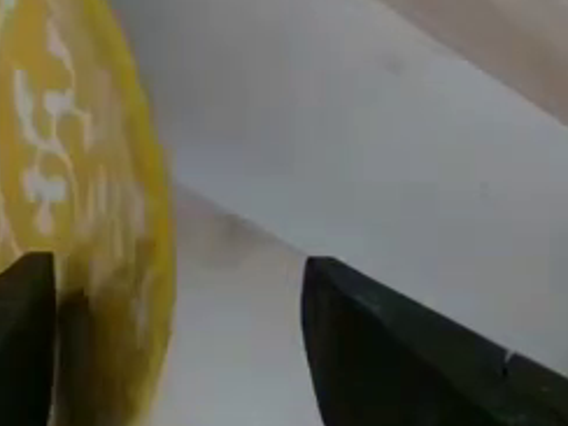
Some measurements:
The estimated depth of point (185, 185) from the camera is 14 cm.
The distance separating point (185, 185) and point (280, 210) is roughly 2 cm.
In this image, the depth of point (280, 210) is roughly 15 cm.
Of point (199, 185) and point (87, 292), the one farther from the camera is point (199, 185).
